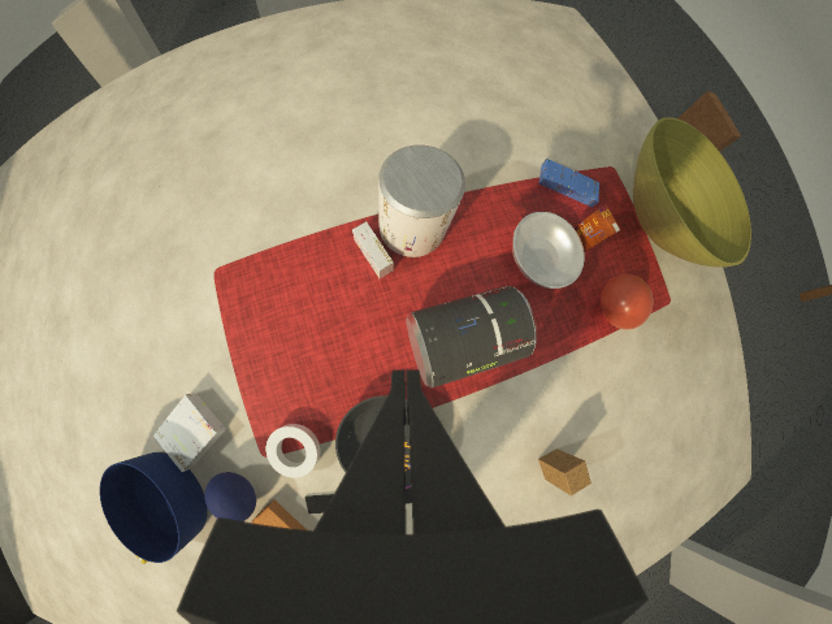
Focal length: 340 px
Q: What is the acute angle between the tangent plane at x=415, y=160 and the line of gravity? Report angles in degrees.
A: 90
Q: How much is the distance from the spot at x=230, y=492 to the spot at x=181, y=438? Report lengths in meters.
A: 0.09
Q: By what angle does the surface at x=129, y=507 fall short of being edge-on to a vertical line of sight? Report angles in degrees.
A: 1
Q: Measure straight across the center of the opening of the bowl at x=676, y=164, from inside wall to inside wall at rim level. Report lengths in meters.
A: 0.22
